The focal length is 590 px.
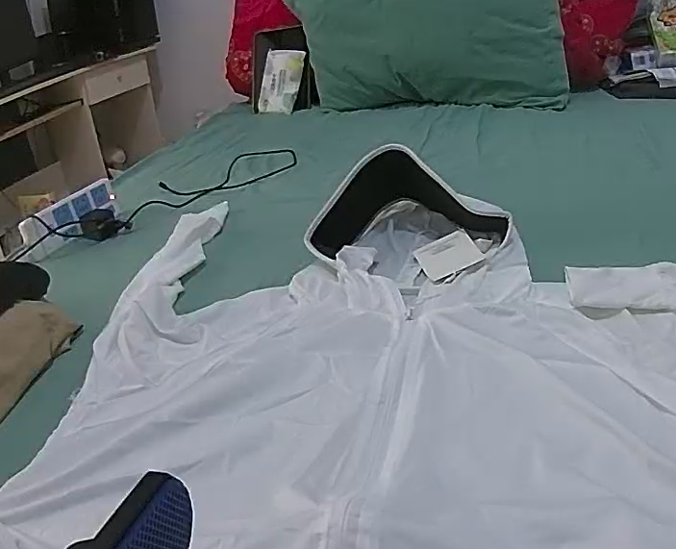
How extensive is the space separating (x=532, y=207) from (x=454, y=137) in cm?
36.6

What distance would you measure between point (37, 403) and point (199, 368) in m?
0.187

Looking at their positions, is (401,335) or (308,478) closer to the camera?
(308,478)

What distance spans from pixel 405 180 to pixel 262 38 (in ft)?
3.604

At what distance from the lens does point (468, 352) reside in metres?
0.459

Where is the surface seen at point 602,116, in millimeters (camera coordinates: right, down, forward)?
(514, -324, 1065)

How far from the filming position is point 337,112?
4.710 feet

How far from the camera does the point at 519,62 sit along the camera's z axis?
3.908ft

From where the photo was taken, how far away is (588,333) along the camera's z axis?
0.447m

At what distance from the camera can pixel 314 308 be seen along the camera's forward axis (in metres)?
0.567

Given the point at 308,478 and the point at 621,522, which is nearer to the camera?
the point at 621,522

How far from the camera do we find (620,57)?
4.274 feet

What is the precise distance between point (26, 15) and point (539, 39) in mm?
1801

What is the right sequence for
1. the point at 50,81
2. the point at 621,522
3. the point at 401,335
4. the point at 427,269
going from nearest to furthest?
the point at 621,522 → the point at 401,335 → the point at 427,269 → the point at 50,81

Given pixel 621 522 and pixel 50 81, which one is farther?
pixel 50 81

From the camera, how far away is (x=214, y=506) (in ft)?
1.192

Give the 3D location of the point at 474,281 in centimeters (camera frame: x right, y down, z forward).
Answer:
(12.8, 0.6, 54.7)

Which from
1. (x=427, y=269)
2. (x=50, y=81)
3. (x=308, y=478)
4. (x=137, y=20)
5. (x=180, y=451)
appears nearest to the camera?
(x=308, y=478)

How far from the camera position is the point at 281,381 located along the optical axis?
47.5 cm

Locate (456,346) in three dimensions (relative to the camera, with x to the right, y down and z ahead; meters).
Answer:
(0.095, 0.058, 0.471)

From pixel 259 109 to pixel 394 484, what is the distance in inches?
54.79

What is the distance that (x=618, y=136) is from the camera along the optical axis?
94.3cm

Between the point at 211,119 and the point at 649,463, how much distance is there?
58.51 inches
